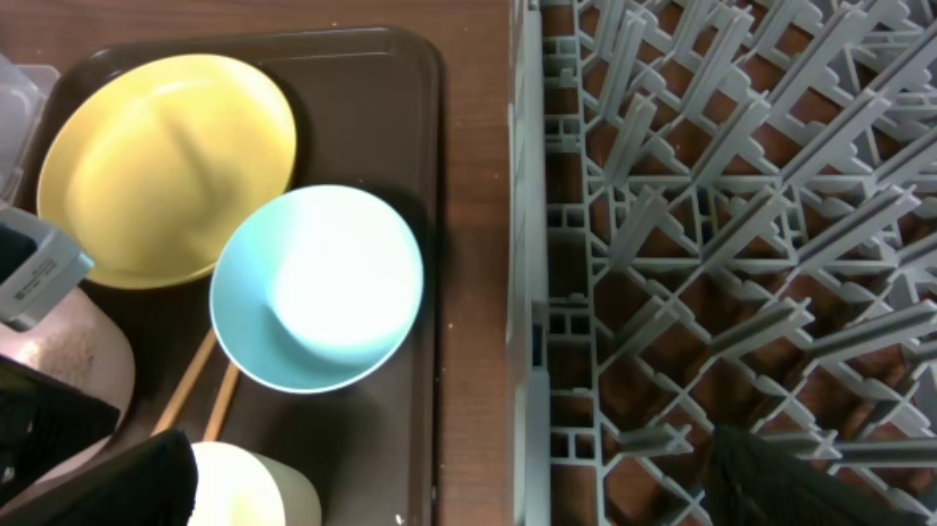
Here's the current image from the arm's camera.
Q1. Which side of the image, left or right, is nearer to the grey lattice plastic rack at column 732, row 293?
A1. right

Q2. Pulling the blue bowl at column 318, row 272 toward the side edge of the photo it's farthest from: right or left?
A2. right

Q3. Which half of the photo should I crop off to keep the blue bowl at column 318, row 272, right or left?
A3. right

